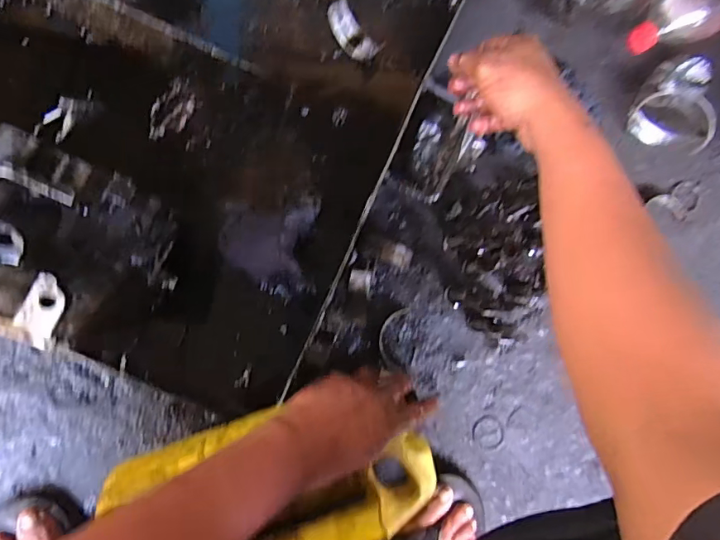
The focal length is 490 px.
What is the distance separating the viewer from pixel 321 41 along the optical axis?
0.582 m

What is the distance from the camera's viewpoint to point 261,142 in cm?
56.7

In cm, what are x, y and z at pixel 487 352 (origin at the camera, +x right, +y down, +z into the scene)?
(15.9, 10.1, 59.2)

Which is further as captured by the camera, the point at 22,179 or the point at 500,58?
the point at 500,58

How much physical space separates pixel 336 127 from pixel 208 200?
6.59 inches

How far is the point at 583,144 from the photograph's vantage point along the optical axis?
1.018 ft

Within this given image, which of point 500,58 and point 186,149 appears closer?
point 500,58

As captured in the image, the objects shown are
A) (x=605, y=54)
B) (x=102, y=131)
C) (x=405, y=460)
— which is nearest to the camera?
(x=405, y=460)

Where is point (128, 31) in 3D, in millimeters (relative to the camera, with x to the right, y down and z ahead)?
(-258, -269, 562)

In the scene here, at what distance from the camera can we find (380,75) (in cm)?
58.2

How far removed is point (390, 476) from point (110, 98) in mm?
529

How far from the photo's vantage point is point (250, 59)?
57.1 centimetres

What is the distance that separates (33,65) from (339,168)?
13.47 inches

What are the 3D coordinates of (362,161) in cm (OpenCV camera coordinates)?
(0.4, -12.8, 56.8)

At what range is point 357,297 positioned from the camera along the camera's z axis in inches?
22.47

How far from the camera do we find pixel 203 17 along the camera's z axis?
572 millimetres

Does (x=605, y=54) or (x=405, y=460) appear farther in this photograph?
(x=605, y=54)

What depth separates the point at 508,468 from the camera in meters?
0.585

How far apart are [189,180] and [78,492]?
35.0 cm

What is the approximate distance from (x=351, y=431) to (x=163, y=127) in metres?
0.392

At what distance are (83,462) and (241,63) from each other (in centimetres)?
47.0

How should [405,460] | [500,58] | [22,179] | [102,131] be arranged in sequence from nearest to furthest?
[22,179], [500,58], [405,460], [102,131]

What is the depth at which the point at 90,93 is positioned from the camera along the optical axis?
55.0 cm
